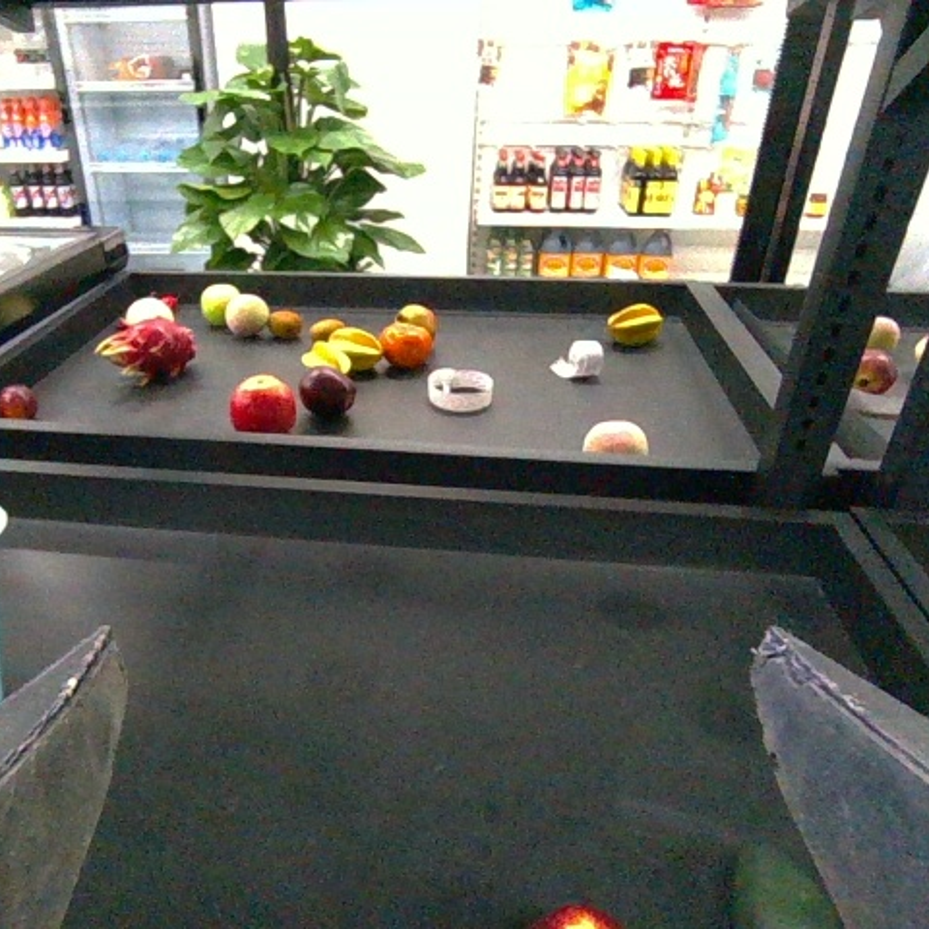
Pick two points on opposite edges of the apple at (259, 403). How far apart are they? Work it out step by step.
True size ≈ 8.9 cm
Edge pixels: (231, 403), (295, 403)
Apparent size = 295 - 231 = 64 px
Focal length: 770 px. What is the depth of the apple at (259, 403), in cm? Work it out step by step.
Depth = focal length · true size / apparent size = 770 · 8.9 / 64 = 107.1 cm
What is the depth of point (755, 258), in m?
1.774
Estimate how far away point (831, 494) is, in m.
0.846
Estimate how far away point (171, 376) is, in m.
1.289
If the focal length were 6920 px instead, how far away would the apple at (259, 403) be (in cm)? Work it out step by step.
Depth = focal length · true size / apparent size = 6920 · 8.9 / 64 = 962.3 cm
